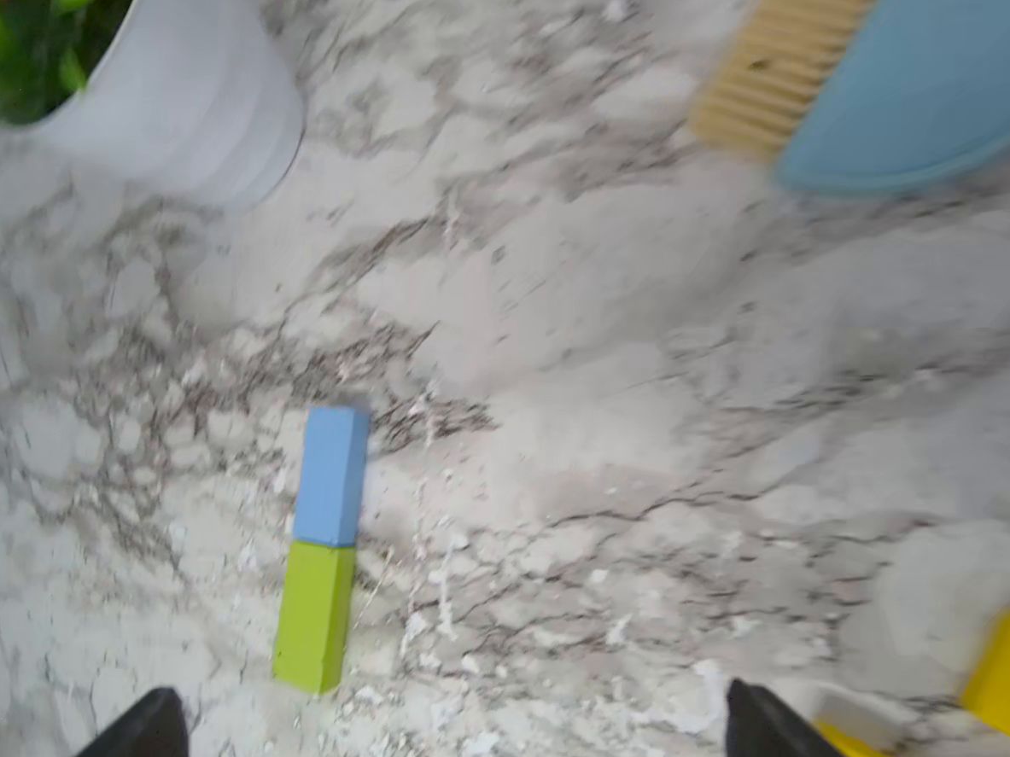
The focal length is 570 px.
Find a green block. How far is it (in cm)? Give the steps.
Location: (313, 617)
Edge pixels: (280, 612), (347, 622)
Size in pixels = sqrt((347 - 280)^2 + (622 - 612)^2) = 68 px
Actual size ≈ 3.3 cm
Distance from the camera = focal length * actual size / size in pixels = 570 * 3.3 / 68 = 27.7 cm
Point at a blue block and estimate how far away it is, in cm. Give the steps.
Location: (336, 428)
Edge pixels: (301, 472), (363, 480)
Size in pixels = sqrt((363 - 301)^2 + (480 - 472)^2) = 63 px
Actual size ≈ 3.1 cm
Distance from the camera = focal length * actual size / size in pixels = 570 * 3.1 / 63 = 28.0 cm
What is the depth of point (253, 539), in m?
0.308
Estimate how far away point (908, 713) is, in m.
0.176
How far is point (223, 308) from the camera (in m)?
0.349
